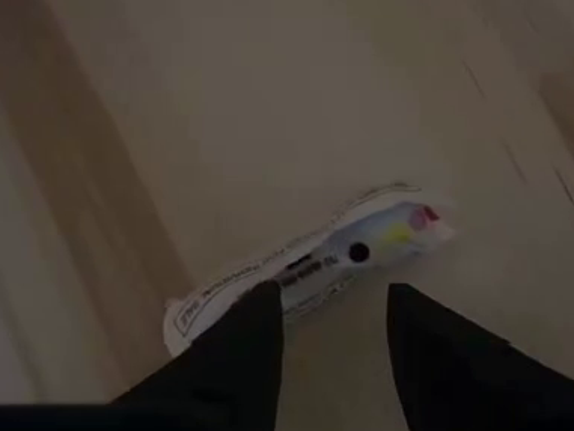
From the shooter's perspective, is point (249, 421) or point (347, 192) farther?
point (347, 192)

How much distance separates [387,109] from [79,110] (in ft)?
0.296

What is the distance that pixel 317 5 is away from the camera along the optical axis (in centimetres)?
14.4

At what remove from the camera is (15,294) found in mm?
140

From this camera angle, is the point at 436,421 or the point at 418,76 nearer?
the point at 436,421

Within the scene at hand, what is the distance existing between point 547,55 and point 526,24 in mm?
11

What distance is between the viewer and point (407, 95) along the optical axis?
0.137 meters

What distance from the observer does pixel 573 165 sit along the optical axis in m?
0.129

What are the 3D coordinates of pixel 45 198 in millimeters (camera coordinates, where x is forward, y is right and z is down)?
(143, -70, -5)

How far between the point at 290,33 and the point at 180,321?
0.087 m

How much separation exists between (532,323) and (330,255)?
0.056m

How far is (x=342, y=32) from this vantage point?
0.142m

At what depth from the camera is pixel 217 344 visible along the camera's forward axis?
0.075 m

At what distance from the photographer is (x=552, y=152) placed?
0.428 ft

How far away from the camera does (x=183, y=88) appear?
0.472 ft

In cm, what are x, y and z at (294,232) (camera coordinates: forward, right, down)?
(13.4, 0.2, 0.5)

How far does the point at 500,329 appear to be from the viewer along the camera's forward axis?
125mm

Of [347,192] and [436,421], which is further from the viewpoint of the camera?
[347,192]

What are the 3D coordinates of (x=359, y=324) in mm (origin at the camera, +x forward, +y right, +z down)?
(129, 19, 29)

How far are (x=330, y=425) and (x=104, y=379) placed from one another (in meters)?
0.062

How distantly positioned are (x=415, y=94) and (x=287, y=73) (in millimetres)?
37
